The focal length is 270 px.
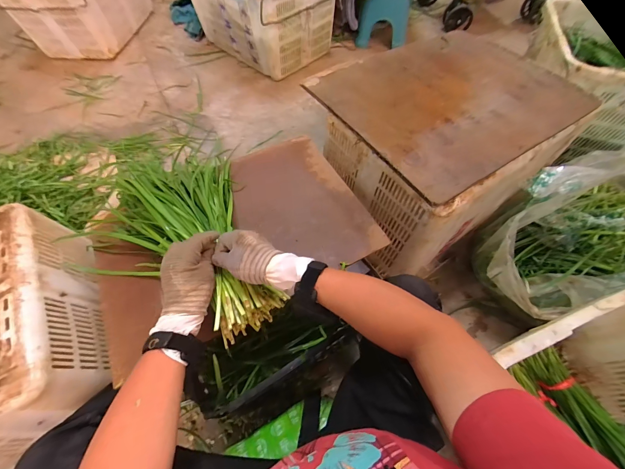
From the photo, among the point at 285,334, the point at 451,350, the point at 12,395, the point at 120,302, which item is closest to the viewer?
the point at 451,350

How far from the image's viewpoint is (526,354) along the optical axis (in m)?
0.398

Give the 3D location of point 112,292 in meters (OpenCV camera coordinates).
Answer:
(-0.372, 0.108, 0.507)

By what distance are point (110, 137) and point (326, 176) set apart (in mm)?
1070

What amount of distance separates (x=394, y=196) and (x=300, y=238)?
0.229m

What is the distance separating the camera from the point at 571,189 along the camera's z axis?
61.2 cm

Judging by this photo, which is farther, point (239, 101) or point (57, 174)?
point (239, 101)

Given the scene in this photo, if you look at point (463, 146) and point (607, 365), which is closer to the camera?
point (463, 146)

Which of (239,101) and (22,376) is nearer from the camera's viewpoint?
(22,376)

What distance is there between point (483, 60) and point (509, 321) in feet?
2.279

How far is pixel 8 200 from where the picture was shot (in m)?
0.877

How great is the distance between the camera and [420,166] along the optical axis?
546 millimetres

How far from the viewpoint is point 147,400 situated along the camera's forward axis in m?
0.298

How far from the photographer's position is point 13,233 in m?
0.495

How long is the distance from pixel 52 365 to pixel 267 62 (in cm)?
132.0

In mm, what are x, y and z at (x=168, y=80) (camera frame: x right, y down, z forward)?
(-722, -772, 1374)

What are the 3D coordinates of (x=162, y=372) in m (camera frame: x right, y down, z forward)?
(-0.177, 0.162, 0.323)

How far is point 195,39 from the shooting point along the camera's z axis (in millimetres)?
1575

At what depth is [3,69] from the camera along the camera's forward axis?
1475 mm

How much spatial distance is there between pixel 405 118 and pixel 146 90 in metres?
1.330

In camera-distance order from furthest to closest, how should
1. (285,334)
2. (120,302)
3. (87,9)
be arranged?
(87,9) → (285,334) → (120,302)

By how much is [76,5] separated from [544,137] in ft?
6.102

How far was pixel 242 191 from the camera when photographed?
0.632 meters
